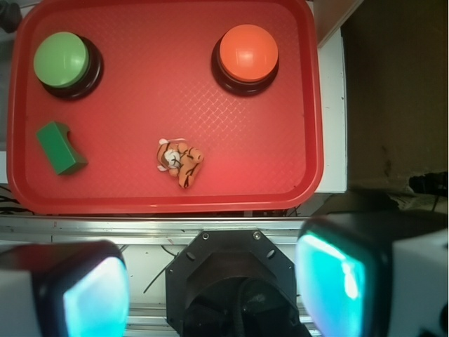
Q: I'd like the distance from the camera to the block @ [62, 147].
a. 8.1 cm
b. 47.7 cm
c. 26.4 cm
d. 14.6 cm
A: c
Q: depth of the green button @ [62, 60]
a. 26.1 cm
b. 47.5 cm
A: a
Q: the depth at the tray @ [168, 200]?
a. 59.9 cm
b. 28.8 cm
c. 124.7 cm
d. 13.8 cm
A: b
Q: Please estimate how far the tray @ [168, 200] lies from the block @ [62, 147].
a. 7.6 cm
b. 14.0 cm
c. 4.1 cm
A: b
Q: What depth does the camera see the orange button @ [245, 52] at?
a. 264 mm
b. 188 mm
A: a
